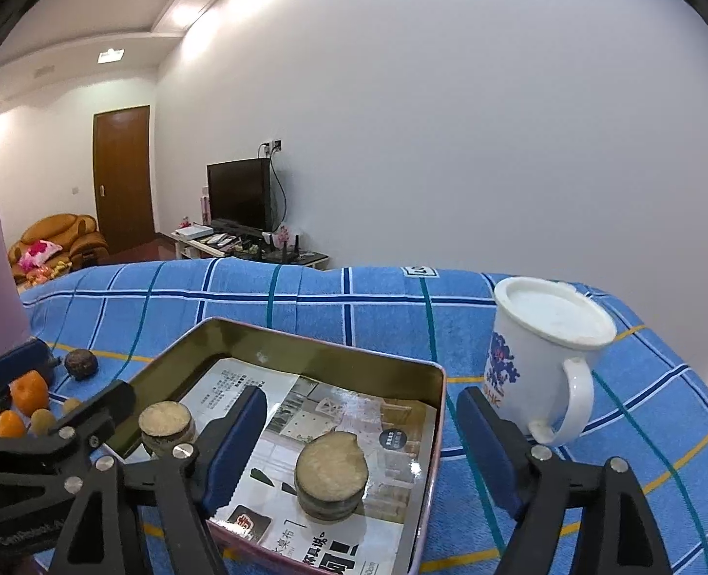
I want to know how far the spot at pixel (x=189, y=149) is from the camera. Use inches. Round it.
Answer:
97 inches.
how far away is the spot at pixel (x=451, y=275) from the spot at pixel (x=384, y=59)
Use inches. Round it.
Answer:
51 inches.
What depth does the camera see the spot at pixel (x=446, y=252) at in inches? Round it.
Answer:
47 inches.
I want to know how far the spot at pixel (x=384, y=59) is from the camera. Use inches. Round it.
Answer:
42 inches.
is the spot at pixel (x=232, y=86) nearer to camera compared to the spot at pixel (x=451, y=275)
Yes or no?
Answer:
No.
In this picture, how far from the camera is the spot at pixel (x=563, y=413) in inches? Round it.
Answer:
6 inches.
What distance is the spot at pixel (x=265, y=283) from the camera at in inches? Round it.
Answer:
12 inches.
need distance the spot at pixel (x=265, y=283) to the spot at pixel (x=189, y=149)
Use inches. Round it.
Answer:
119 inches.
